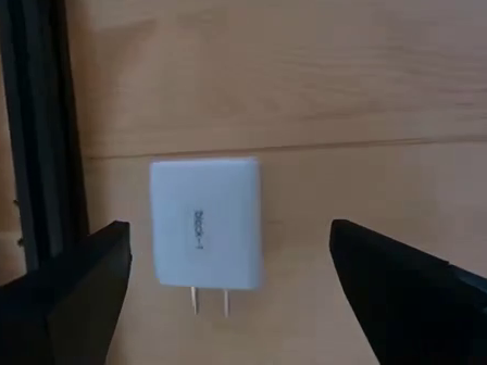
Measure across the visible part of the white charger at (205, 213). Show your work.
True size ≈ 4.5 cm
Endpoints: (203, 159), (209, 288)
Size in the image = √((209 − 203)² + (288 − 159)²) = 129 px
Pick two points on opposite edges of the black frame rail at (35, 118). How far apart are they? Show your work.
True size ≈ 2.6 cm
Endpoints: (9, 122), (74, 114)
Size in the image = √((74 − 9)² + (122 − 114)²) = 65 px
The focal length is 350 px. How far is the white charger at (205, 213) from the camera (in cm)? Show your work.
Distance = focal length × true size / size in the image = 350 × 4.5 / 129 = 12.2 cm
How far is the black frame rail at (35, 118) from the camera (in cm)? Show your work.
Distance = focal length × true size / size in the image = 350 × 2.6 / 65 = 14.0 cm
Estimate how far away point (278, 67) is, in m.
0.137
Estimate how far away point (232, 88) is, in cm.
14.2
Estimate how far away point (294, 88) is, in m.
0.137
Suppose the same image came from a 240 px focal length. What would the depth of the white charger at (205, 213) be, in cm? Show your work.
Distance = focal length × true size / size in the image = 240 × 4.5 / 129 = 8.4 cm
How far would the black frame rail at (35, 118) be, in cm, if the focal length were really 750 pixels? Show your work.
Distance = focal length × true size / size in the image = 750 × 2.6 / 65 = 30.0 cm
